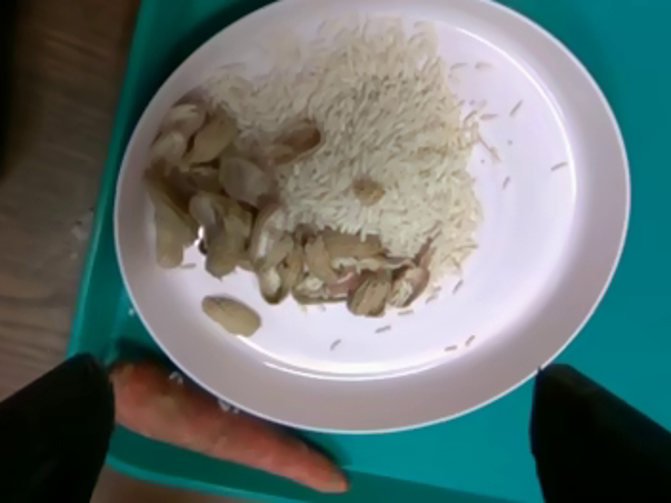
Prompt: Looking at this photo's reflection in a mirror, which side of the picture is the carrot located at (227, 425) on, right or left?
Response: Right.

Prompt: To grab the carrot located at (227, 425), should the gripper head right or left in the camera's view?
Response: Left.

